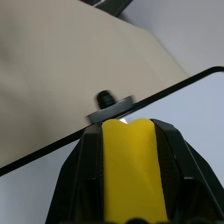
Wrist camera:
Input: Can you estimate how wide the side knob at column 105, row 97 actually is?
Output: approximately 1.2 centimeters
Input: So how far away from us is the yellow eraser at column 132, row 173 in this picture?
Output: approximately 8.1 centimeters
